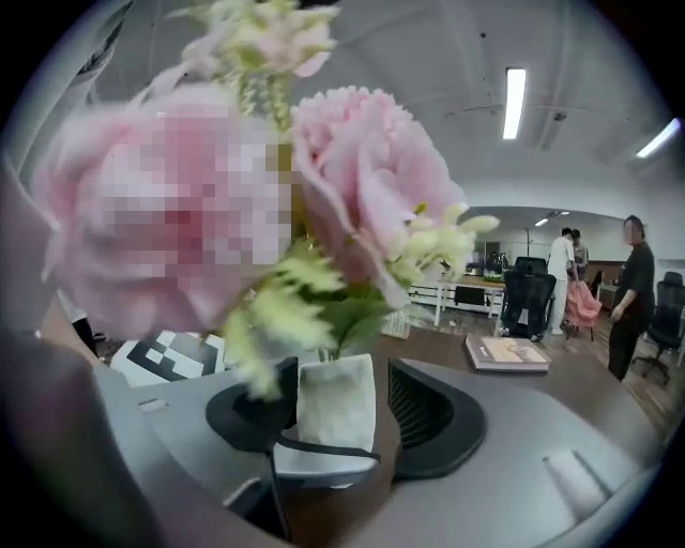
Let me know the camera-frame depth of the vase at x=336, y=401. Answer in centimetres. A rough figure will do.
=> 9cm.
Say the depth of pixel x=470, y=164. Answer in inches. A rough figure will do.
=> 91in.
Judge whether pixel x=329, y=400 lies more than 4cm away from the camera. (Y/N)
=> Y.
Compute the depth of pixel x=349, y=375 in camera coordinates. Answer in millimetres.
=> 98mm.
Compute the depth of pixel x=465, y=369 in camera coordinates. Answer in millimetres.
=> 325mm.
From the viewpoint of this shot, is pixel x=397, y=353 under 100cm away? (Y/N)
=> Y.
